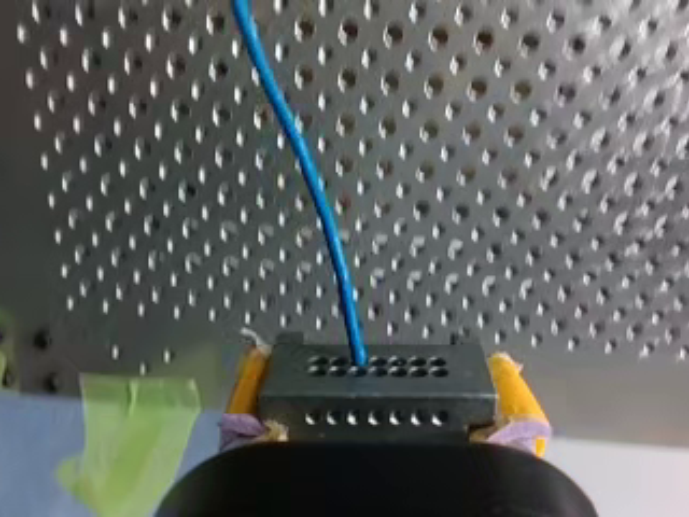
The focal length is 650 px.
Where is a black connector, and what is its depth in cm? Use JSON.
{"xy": [375, 386], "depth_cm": 11.1}
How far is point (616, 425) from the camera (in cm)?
37.8
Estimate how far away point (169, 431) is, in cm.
39.4
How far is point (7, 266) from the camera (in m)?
0.36
